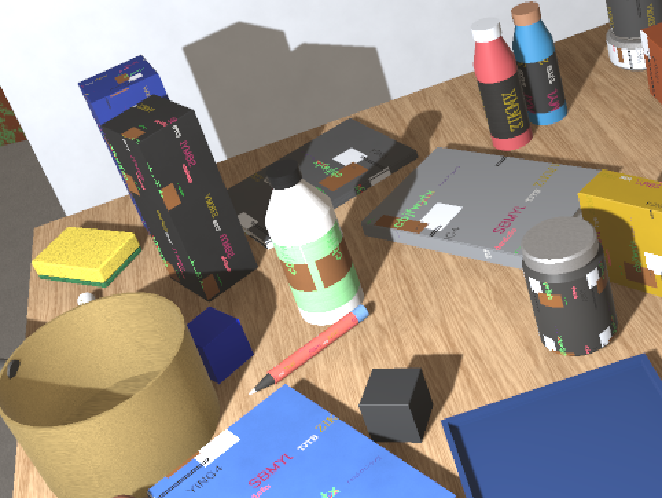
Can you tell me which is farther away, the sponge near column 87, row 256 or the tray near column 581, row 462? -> sponge
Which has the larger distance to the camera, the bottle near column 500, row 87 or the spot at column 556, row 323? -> bottle near column 500, row 87
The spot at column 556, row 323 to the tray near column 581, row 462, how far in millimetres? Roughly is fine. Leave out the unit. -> 123
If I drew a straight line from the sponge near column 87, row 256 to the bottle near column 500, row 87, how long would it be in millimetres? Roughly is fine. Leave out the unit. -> 482
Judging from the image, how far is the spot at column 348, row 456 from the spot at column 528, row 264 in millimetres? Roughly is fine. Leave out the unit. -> 207
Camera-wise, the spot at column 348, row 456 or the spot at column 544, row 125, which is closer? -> spot at column 348, row 456
